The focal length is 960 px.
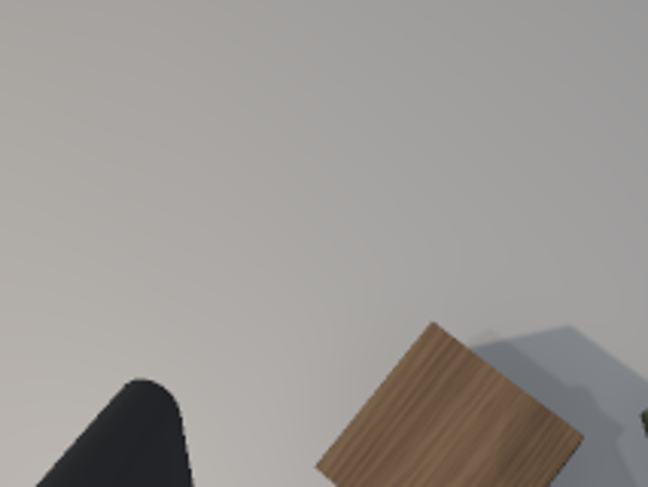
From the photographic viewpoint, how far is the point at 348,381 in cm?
32.3

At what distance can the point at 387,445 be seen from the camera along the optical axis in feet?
0.857

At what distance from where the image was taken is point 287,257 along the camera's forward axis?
340 mm

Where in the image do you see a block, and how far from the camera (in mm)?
(448, 455), 257 mm

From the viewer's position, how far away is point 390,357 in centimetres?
32.2

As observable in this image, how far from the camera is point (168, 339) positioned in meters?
0.342
